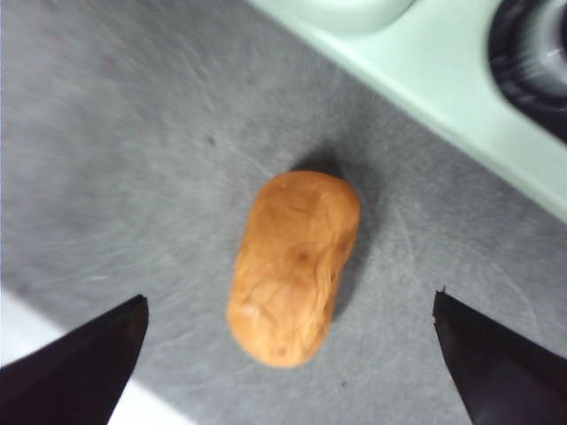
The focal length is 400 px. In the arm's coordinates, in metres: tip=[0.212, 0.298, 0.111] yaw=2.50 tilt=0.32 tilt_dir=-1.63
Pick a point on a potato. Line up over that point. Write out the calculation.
Potato: at (294, 266)
Where the gripper would land: (309, 273)
Error right in the picture ≈ -0.006 m
Error up in the picture ≈ 0.003 m
Picture right, in the arm's axes = (cos(yaw), sin(yaw)) = (cos(2.50), sin(2.50)) = (-0.801, 0.598)
Picture up, in the arm's axes = (-sin(yaw), cos(yaw)) = (-0.598, -0.801)
Move = error right × picture right + error up × picture up = -0.006 × (-0.801, 0.598) + 0.003 × (-0.598, -0.801) = (0.003, -0.006) m
Goal = tip + move = (0.212, 0.298) + (0.003, -0.006) = (0.215, 0.292) m
Distance to move = √(0.003² + (-0.006)²) = 0.007 m
Lined up already (within 0.02 m)? 0.007 < 0.02, so yes
